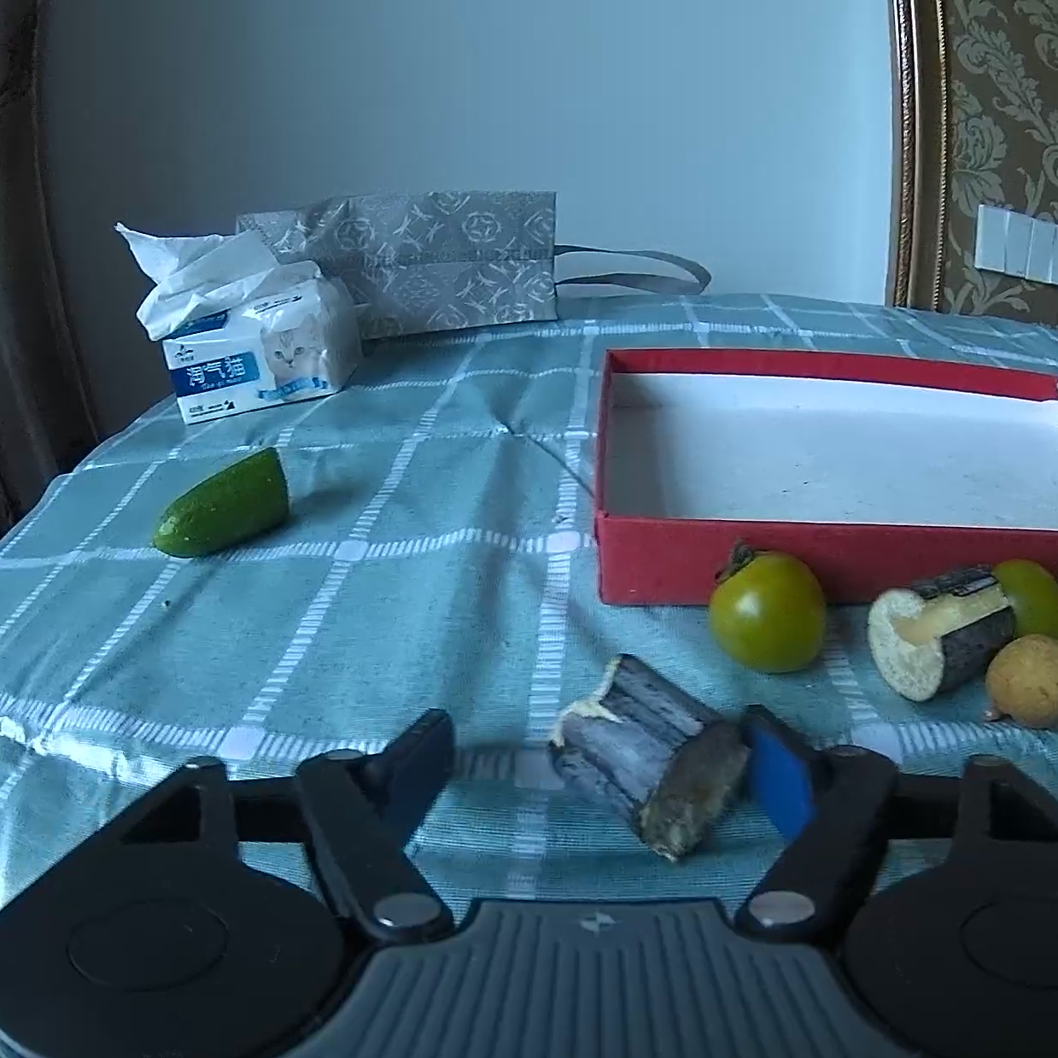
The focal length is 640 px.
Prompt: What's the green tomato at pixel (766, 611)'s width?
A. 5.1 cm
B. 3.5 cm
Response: B

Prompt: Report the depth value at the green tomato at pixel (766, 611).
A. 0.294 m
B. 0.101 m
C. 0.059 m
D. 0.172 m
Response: D

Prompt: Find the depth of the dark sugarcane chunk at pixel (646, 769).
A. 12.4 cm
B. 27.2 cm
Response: A

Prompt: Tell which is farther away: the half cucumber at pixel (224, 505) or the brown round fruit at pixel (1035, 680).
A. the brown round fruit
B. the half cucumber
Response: B

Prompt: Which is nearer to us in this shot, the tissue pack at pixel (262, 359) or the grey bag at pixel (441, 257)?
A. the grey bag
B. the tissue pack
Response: B

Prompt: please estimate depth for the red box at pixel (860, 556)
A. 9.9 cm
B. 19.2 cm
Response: B

